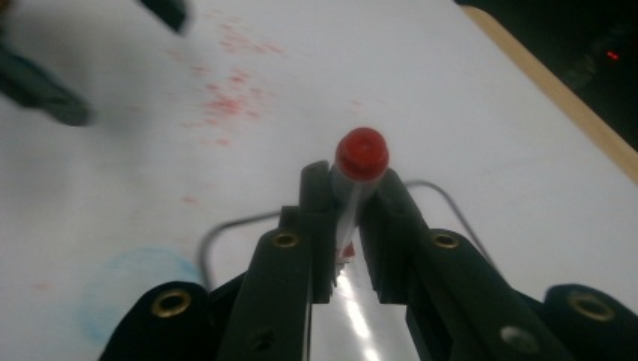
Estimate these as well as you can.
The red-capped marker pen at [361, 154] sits 8 cm from the camera.
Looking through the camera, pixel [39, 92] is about 13 cm away.
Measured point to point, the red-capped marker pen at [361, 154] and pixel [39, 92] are 14 cm apart.
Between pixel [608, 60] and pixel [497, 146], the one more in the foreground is pixel [497, 146].
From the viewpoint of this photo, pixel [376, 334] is 16 cm away.
